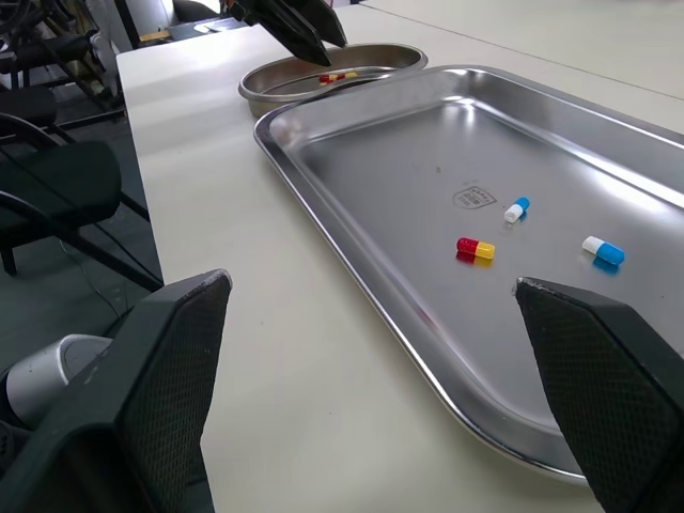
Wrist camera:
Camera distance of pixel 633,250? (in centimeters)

20.2 centimeters

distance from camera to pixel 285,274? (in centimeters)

21.7 centimeters

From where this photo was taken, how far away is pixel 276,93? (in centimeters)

40.3 centimeters

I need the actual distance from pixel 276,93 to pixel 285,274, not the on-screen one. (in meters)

0.255 meters

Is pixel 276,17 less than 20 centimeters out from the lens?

nope

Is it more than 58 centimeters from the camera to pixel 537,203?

nope

